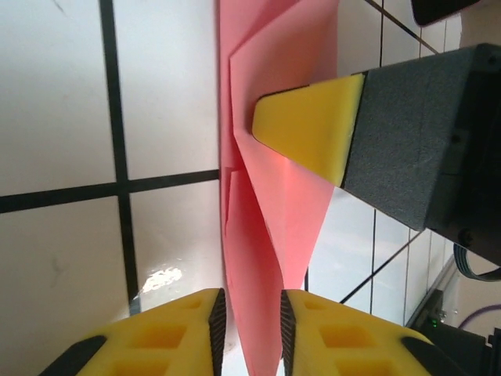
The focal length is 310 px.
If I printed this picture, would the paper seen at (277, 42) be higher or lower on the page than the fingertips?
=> In the picture, the paper seen at (277, 42) appears higher than the fingertips.
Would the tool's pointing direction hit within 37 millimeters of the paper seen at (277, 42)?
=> no
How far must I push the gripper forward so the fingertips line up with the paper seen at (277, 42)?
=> That'd be 3.1 inches.
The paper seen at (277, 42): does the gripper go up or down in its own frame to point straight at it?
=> The gripper should go up.
